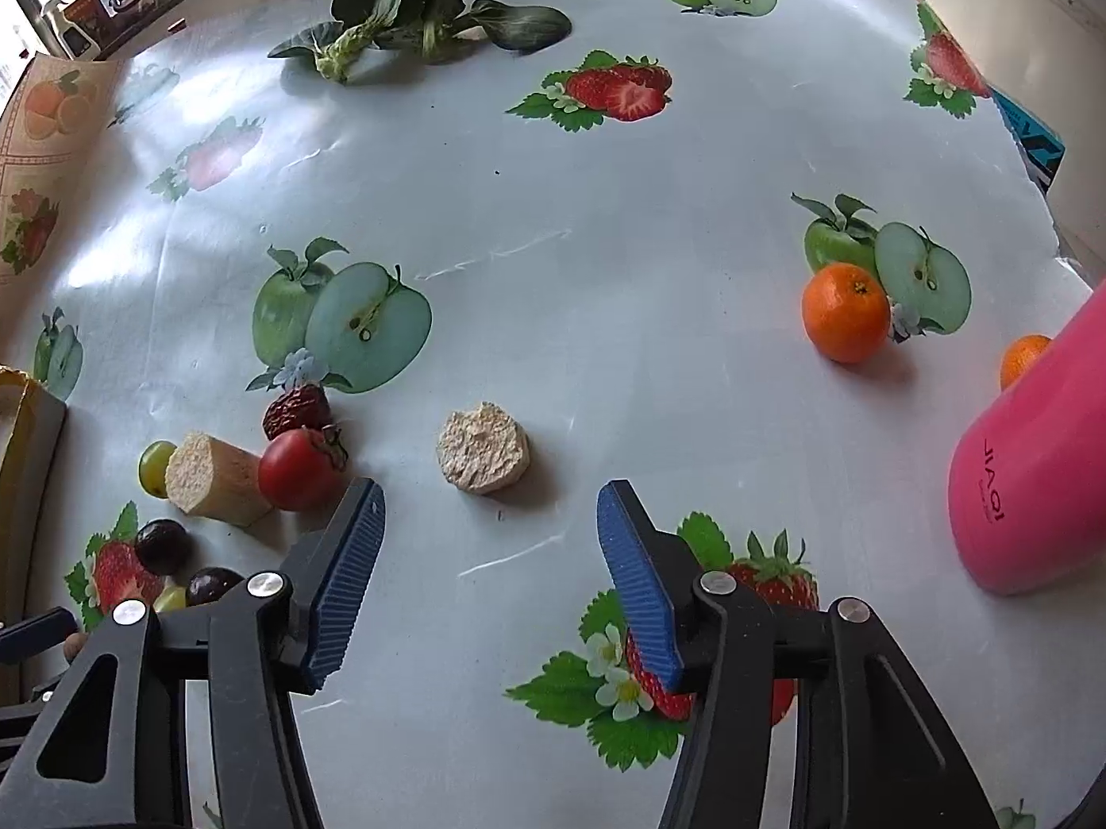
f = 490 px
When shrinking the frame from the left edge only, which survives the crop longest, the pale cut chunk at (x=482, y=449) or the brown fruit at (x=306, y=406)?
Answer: the pale cut chunk
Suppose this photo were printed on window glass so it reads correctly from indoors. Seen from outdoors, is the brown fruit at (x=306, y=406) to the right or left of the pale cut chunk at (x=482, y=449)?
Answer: right
